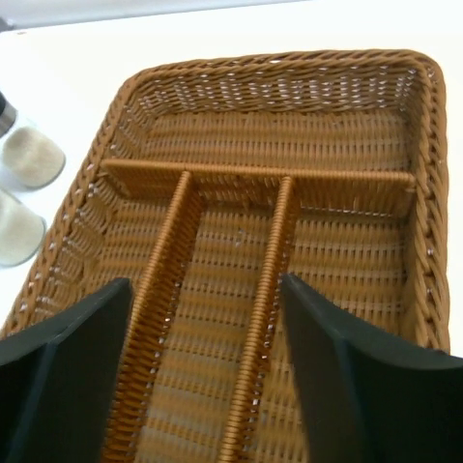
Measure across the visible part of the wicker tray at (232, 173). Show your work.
Real span ~ 29.4 cm
Opposite edges: (38, 258), (446, 255)
Span in the image = sqrt((446 - 38)**2 + (258 - 255)**2) = 408 px
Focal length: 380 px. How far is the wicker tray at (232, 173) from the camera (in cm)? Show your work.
Distance = focal length * real span / span in the image = 380 * 29.4 / 408 = 27.4 cm
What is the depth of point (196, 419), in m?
0.27
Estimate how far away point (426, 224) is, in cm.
23.5
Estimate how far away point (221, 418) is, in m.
0.26
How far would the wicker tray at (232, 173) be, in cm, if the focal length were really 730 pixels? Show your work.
Distance = focal length * real span / span in the image = 730 * 29.4 / 408 = 52.6 cm
